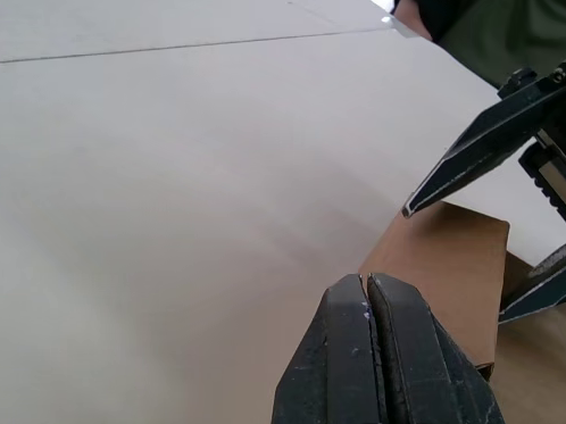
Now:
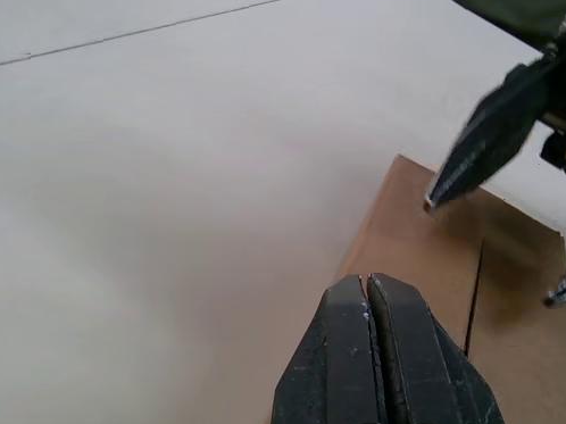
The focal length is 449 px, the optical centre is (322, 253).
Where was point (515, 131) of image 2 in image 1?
[501, 140]
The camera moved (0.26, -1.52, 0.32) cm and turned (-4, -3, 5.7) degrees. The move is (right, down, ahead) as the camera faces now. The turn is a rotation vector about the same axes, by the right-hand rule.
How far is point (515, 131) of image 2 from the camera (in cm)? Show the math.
Same point in image 1: (501, 140)
Lens distortion: small
With the camera's turn undone = (501, 140) rotated by (4, 3, -5.7) degrees = (519, 84)
Shift in y = 84 - 131 = -47 px
Pixels from centre = 84 - 253 = -169 px
Depth = (focal length * move down - pixels from centre * move ahead) / shift = (449 * (-1.52) - (-169) * 0.32) / (-47) = (-682.48 - (-54.08)) / (-47) = -628.4 / (-47) = 13.4 cm
